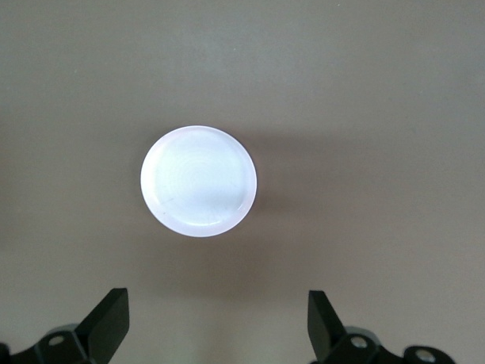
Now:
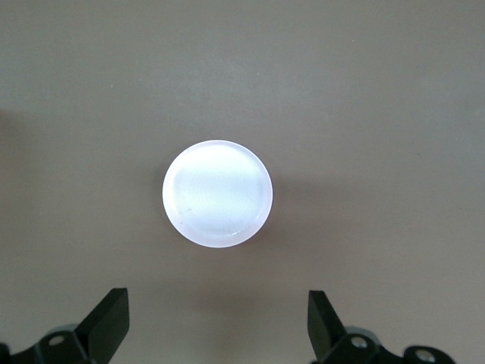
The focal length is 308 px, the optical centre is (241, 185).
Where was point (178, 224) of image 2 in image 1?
[161, 214]
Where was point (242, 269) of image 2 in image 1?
[231, 256]
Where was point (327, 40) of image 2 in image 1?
[309, 6]
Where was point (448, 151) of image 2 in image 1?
[444, 124]
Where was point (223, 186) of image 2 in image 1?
[205, 174]
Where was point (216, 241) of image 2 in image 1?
[202, 230]
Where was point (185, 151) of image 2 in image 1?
[160, 138]
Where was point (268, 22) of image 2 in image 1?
out of view
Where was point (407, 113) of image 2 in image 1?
[400, 84]
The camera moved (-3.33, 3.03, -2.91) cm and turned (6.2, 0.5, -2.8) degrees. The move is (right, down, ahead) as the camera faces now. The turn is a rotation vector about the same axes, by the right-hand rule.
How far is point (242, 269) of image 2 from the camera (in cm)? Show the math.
Same point in image 1: (231, 256)
Lens distortion: small
Corrected for the turn = (231, 256) rotated by (-6.2, -0.5, 2.8) degrees = (224, 291)
Parallax in y = 291 - 269 = 22 px
Pixels from centre = 291 - 185 = 106 px
Depth = (focal length · move down - pixels from centre · move ahead) / parallax = (308 · 3.03 - 106 · (-2.91)) / 22 = (933.24 - (-308.46)) / 22 = 1241.7 / 22 = 56.4 cm
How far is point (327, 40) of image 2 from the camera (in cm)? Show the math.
Same point in image 1: (309, 6)
Lens distortion: small
Corrected for the turn = (309, 6) rotated by (-6.2, -0.5, 2.8) degrees = (310, 52)
Parallax in x = 310 - 327 = -17 px
Pixels from centre = 310 - 241 = 69 px
Depth = (focal length · move right - pixels from centre · move ahead) / parallax = (308 · (-3.33) - 69 · (-2.91)) / (-17) = (-1025.64 - (-200.79)) / (-17) = -824.85 / (-17) = 48.5 cm
